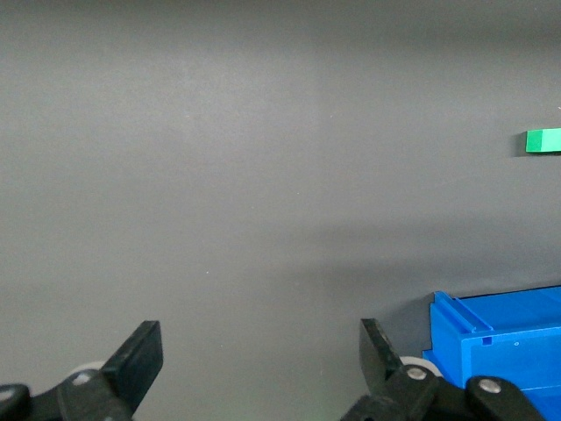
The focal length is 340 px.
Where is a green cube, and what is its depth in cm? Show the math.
Position in the image: (542, 140)
Edge pixels: (543, 129), (543, 152)
Size in the image = 152 - 129 = 23 px
True size: about 3.6 cm
Distance from the camera = focal length * true size / size in the image = 340 * 3.6 / 23 = 53.2 cm
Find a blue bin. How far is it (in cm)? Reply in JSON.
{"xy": [501, 335], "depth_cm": 46.8}
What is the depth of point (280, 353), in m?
0.63
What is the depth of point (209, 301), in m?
0.61
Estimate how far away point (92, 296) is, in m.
0.61
